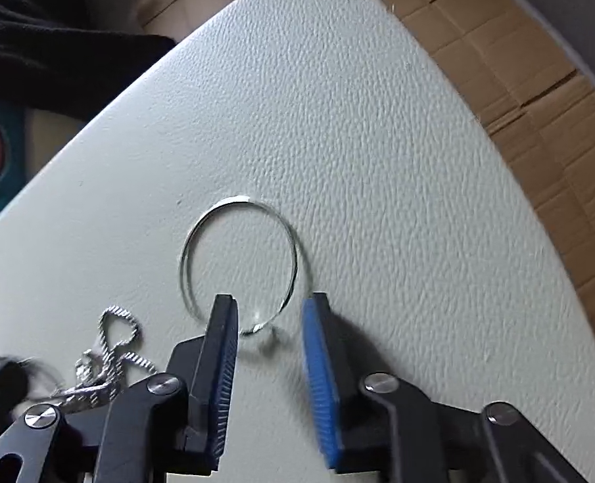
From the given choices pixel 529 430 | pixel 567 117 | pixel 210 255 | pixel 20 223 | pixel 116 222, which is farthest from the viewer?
pixel 567 117

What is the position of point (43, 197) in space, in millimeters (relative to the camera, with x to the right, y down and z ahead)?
(-147, -23, 202)

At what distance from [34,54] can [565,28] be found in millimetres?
854

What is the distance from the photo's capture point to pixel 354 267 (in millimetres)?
125

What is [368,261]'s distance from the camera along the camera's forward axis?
4.88 inches

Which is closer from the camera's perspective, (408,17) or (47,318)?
(47,318)

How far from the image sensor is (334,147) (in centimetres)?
13.3

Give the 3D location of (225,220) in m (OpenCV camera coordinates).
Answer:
(-0.027, -0.008, 0.148)

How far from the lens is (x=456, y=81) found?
1.787 ft

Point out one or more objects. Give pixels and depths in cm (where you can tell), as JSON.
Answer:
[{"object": "bench", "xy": [359, 81], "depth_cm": 13.2}, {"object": "thin hoop", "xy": [241, 261]}]

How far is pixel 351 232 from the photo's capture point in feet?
0.417

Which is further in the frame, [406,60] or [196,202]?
[196,202]

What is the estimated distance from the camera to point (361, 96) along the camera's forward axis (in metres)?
0.131

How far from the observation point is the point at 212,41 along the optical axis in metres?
0.164

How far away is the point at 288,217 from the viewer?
13.7 cm

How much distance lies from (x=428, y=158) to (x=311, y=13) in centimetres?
7.7

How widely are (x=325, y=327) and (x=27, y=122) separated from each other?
661mm

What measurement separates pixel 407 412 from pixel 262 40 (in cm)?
14.4
